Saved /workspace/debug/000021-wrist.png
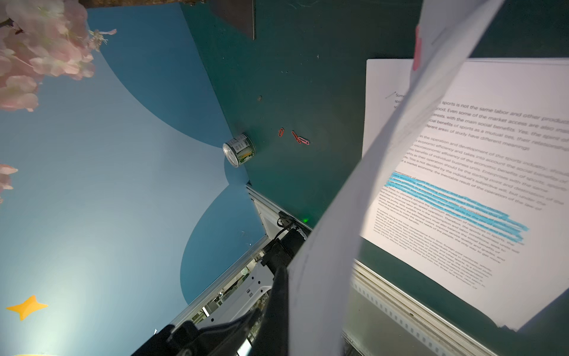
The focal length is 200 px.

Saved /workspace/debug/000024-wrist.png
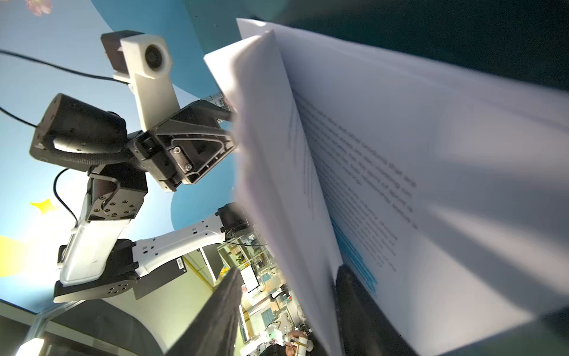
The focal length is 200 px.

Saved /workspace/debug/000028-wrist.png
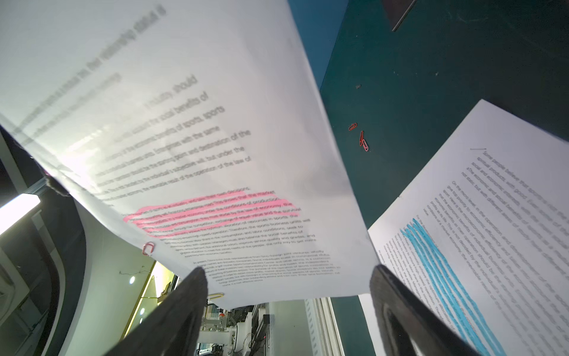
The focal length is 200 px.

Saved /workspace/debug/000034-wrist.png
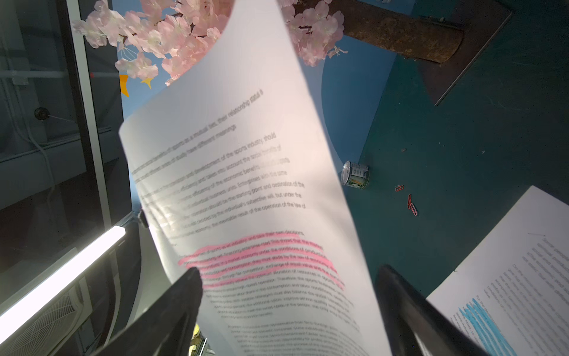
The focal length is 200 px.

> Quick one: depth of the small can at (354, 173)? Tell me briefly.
Close to 0.607 m.
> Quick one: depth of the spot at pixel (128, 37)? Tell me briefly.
Depth: 0.362 m.
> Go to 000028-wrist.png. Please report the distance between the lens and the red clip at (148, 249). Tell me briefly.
Estimated at 0.187 m.
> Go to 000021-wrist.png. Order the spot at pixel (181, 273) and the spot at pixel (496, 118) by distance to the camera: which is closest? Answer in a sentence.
The spot at pixel (496, 118) is nearer the lens.
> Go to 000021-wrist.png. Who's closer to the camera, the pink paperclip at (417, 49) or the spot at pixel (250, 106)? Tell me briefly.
Should be the pink paperclip at (417, 49).
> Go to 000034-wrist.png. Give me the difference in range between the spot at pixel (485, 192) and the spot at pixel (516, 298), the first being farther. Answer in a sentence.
The spot at pixel (485, 192) sits 0.053 m further back.
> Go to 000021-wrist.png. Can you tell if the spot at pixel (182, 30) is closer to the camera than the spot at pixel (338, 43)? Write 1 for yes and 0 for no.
0
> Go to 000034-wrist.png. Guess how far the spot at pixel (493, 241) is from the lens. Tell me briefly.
0.234 m.
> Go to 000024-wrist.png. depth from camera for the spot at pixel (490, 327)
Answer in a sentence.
Its depth is about 0.073 m.
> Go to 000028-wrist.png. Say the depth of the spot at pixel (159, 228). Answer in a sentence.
The spot at pixel (159, 228) sits about 0.162 m away.
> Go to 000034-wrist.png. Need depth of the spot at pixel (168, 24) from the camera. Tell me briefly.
About 0.309 m from the camera.
